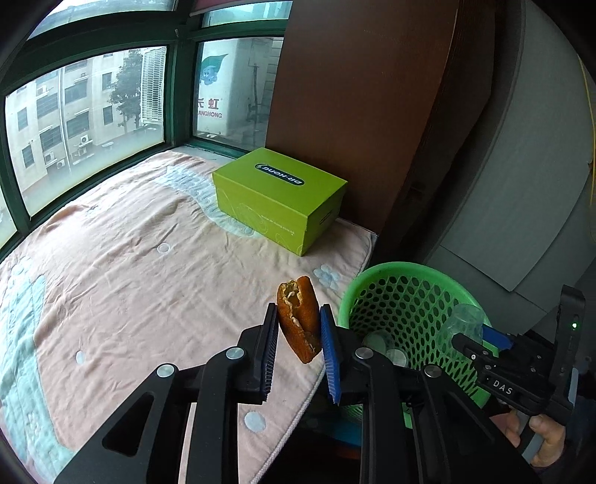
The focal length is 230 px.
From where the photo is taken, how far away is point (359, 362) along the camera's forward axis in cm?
7.2

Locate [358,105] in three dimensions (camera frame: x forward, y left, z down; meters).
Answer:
(0.329, -0.106, -0.258)

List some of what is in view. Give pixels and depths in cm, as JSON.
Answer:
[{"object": "pink blanket", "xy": [149, 268], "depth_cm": 30.8}]

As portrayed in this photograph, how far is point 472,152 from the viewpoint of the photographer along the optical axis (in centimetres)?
47.3

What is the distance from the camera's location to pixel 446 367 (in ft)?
1.044

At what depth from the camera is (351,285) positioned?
308 mm

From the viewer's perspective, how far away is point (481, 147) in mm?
430

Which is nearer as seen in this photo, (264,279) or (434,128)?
(264,279)

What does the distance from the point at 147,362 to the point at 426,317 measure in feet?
1.515

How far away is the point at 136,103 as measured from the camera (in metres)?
0.476

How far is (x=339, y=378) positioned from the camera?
68mm

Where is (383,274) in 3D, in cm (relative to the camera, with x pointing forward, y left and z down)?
(34.8, -13.8, 3.4)

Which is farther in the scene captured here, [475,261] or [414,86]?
[475,261]

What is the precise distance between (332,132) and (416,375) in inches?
16.35

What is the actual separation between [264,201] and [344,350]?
29.8 centimetres

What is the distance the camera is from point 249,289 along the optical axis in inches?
12.46

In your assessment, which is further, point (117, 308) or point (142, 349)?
point (117, 308)

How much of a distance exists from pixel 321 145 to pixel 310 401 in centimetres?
42.1
